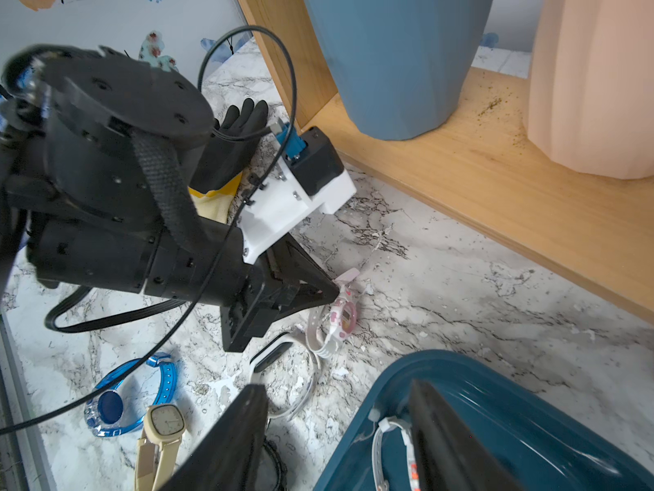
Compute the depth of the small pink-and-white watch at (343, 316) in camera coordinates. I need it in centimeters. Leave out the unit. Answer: 24.5
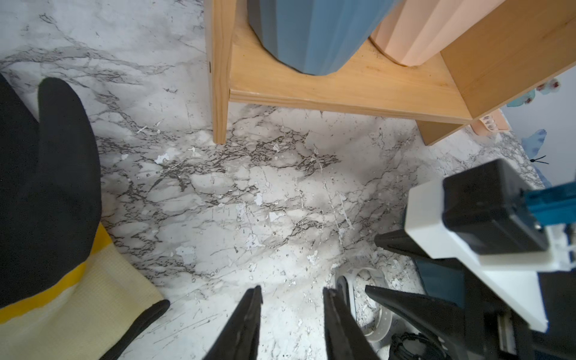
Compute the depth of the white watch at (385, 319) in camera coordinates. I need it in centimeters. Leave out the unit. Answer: 22.5
